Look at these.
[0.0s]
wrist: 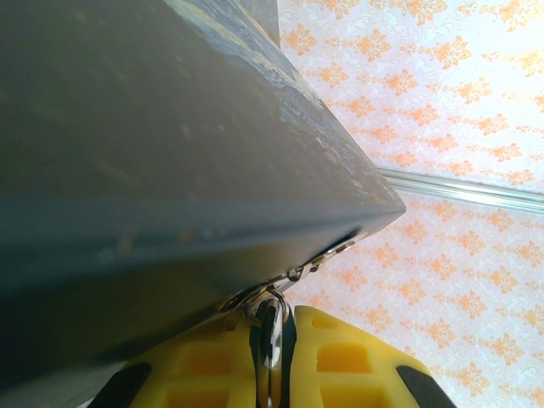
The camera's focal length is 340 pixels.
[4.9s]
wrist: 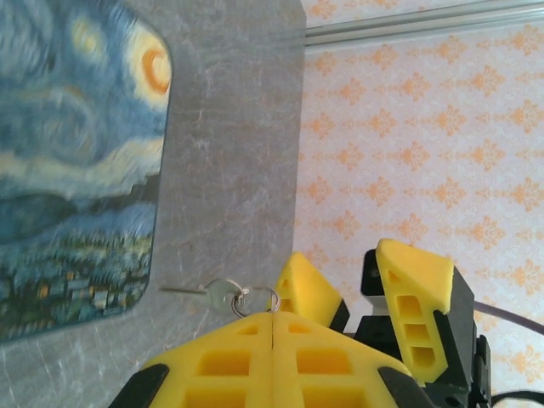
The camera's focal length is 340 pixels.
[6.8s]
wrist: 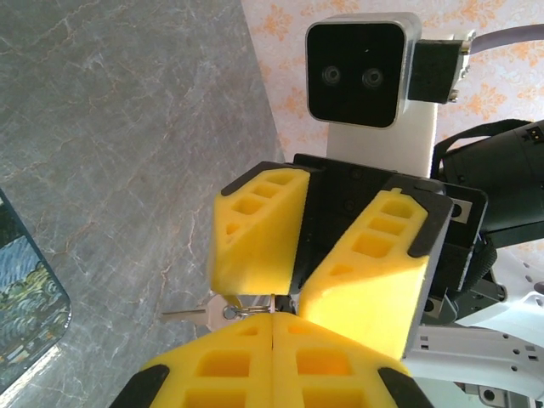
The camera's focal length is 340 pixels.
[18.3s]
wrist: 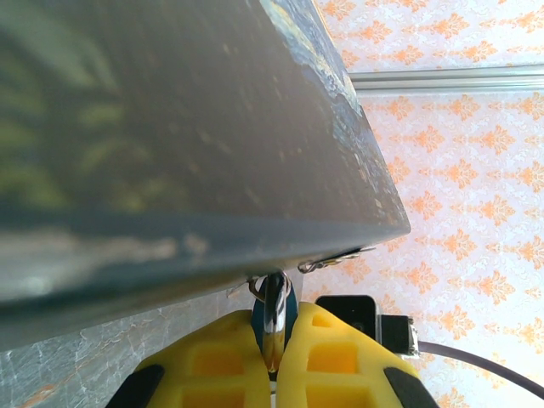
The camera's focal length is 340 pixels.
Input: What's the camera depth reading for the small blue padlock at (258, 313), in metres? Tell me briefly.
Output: The small blue padlock at (258, 313) sits about 0.083 metres away.
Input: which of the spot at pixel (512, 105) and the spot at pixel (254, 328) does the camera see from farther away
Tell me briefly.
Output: The spot at pixel (512, 105) lies farther out.
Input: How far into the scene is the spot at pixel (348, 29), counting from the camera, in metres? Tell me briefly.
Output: I'd estimate 0.619 metres.
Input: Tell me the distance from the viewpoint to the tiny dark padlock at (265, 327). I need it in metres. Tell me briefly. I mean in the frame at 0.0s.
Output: Approximately 0.078 metres.
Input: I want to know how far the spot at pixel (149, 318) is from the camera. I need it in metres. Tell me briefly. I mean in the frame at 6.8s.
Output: Looks like 0.296 metres.
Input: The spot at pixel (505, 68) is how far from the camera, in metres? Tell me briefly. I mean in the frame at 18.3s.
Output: Estimated at 0.646 metres.
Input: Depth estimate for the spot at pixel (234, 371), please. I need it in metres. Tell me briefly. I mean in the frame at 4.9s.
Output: That's 0.073 metres.
